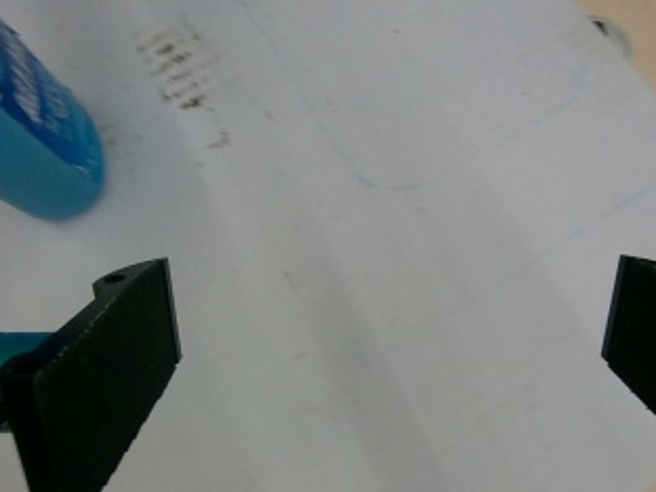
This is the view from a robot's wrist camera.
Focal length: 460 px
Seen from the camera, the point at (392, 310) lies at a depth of 248 mm.
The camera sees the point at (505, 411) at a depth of 233 mm.
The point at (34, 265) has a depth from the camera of 255 mm.
